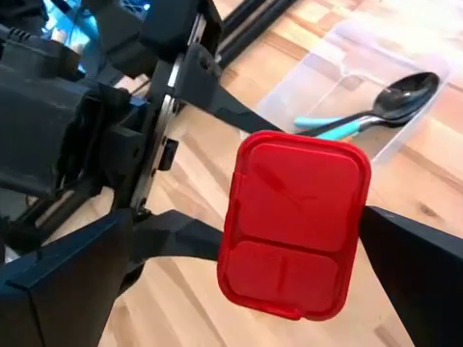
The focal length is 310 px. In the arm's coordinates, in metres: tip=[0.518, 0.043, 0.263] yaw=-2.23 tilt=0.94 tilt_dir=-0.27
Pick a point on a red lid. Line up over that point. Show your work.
Red lid: at (301, 177)
Where the gripper would land: (256, 226)
Error right in the image ≈ 0.018 m
Error up in the image ≈ 0.014 m
Image right, in the arm's axes = (cos(yaw), sin(yaw)) = (cos(-2.23), sin(-2.23)) = (-0.612, -0.790)
Image up, in the arm's axes = (-sin(yaw), cos(yaw)) = (0.790, -0.612)
Move = error right × image right + error up × image up = 0.018 × (-0.612, -0.790) + 0.014 × (0.790, -0.612) = (0.000, -0.023) m
Target = tip + move = (0.518, 0.043) + (0.000, -0.023) = (0.518, 0.020) m
Distance to move = √(0.000² + (-0.023)²) = 0.023 m
Lined up before the move (within 0.02 m)? 0.023 ≥ 0.02, so no
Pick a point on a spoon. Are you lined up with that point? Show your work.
Spoon: at (404, 96)
Where the gripper would land: (256, 226)
Error right in the image ≈ 0.093 m
Error up in the image ≈ 0.197 m
Image right, in the arm's axes = (cos(yaw), sin(yaw)) = (cos(-2.23), sin(-2.23)) = (-0.612, -0.790)
Image up, in the arm's axes = (-sin(yaw), cos(yaw)) = (0.790, -0.612)
Move = error right × image right + error up × image up = 0.093 × (-0.612, -0.790) + 0.197 × (0.790, -0.612) = (0.099, -0.194) m
Target = tip + move = (0.518, 0.043) + (0.099, -0.194) = (0.617, -0.151) m
Distance to move = √(0.099² + (-0.194)²) = 0.218 m
Lined up (within 0.02 m)? 0.218 ≥ 0.02, so no
